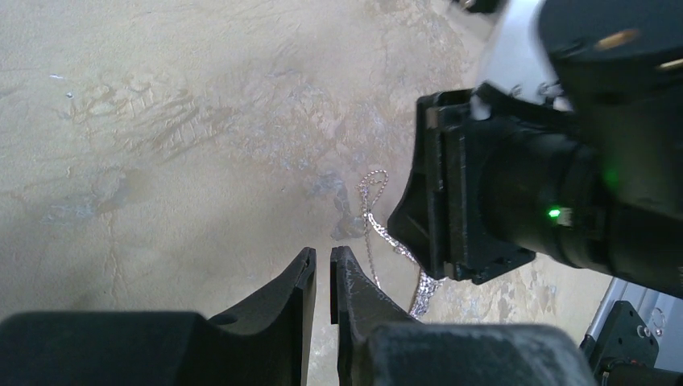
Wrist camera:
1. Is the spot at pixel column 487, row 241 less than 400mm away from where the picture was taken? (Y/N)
Y
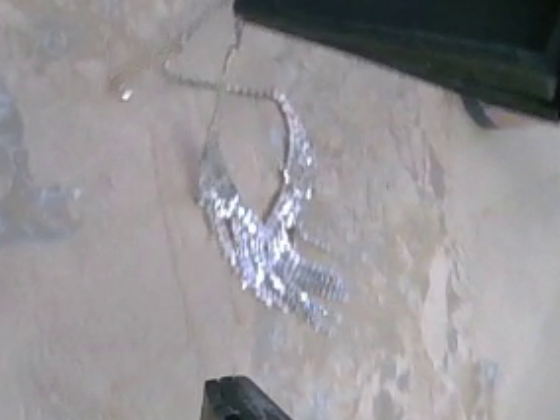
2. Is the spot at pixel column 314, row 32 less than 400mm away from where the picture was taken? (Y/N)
Y
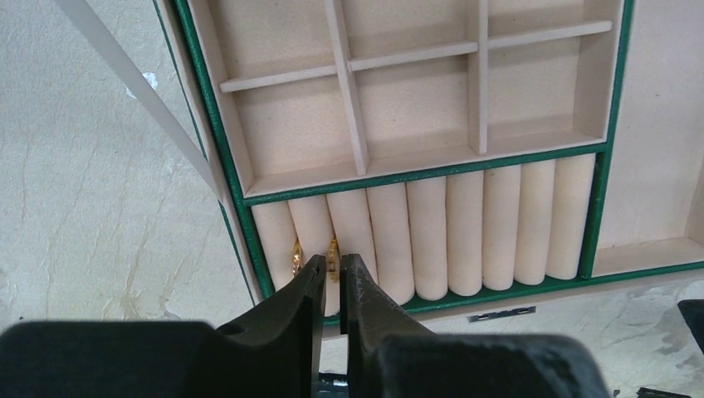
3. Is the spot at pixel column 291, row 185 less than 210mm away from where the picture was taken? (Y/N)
Y
